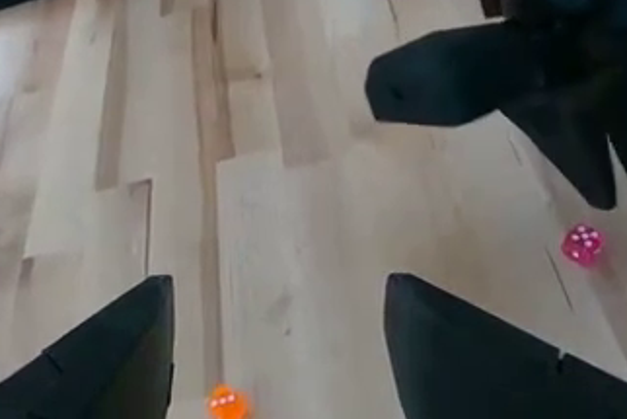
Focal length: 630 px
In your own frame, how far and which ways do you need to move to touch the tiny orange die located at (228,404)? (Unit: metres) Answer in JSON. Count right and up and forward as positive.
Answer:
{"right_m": -0.009, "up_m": -0.138, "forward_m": 0.143}
